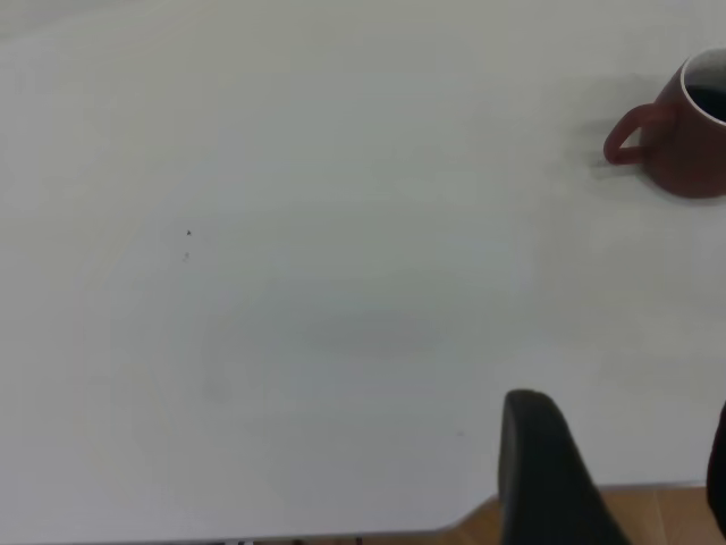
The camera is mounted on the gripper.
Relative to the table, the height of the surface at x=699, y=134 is 3 in.
